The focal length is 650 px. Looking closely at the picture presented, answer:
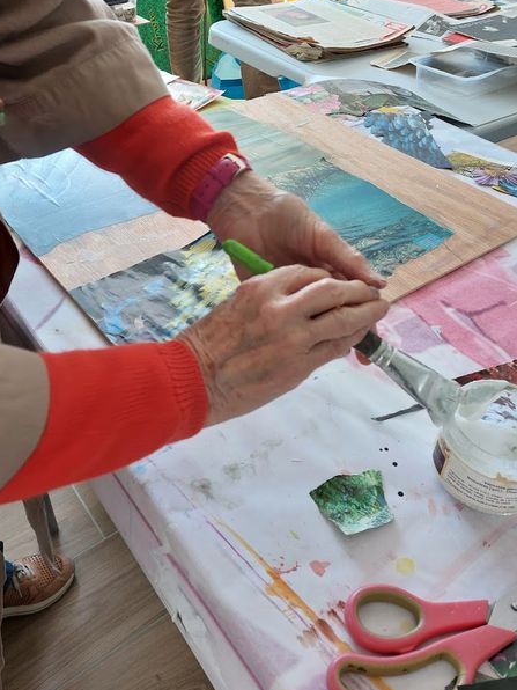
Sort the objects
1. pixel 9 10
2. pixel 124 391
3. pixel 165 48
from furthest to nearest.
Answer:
pixel 165 48 > pixel 9 10 > pixel 124 391

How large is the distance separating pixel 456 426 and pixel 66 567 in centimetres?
94

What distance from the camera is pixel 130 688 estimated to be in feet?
3.76

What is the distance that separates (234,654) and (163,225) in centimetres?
54

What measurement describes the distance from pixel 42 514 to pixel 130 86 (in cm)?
70

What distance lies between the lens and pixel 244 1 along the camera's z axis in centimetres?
218

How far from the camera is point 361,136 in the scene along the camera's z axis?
41.2 inches

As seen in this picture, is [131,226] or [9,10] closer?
[9,10]

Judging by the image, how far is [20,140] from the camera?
676 millimetres

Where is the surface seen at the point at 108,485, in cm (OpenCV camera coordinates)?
(-15, 14, 64)

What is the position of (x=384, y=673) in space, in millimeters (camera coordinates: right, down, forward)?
(84, 220, 454)

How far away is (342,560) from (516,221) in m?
0.56

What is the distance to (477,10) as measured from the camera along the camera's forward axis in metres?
1.64

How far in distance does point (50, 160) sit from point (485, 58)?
95 cm

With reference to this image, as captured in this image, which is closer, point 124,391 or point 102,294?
point 124,391

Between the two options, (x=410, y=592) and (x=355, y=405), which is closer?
(x=410, y=592)

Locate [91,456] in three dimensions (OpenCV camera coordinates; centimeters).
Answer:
(-11, 7, 43)

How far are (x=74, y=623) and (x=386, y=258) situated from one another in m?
0.89

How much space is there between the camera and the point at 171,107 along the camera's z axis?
670mm

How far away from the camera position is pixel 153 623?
48.5 inches

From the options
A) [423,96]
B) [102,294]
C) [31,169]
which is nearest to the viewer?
[102,294]

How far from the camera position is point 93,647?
46.9 inches

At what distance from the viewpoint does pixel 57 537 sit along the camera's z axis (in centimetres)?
126
